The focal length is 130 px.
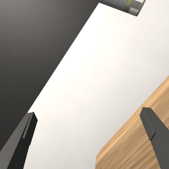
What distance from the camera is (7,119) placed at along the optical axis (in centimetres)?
22.4

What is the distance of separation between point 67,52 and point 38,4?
7.4 cm

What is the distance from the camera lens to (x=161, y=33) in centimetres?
15.9

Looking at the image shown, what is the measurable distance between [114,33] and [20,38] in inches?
5.23

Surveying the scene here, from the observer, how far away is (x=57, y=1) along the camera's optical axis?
0.172m

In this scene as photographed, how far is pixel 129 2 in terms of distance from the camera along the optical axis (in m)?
0.133

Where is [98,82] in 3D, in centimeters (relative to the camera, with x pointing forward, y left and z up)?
(18.4, -2.0, 0.3)

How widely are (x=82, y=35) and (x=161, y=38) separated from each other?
0.100 metres

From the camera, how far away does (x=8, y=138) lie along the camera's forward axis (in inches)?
9.14

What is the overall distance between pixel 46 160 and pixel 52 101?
114mm

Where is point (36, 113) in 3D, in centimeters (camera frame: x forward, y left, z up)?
(21.1, 7.9, -4.8)

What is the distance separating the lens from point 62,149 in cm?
21.8

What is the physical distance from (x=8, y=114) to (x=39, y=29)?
0.151m

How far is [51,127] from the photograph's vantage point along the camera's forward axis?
212 mm

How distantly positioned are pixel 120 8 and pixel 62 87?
126mm

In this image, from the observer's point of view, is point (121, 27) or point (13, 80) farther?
point (13, 80)

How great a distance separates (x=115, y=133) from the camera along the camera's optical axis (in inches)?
7.66

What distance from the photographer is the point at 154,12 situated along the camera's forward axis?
15.6cm

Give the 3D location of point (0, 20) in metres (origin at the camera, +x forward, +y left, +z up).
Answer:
(0.190, 0.121, 0.092)
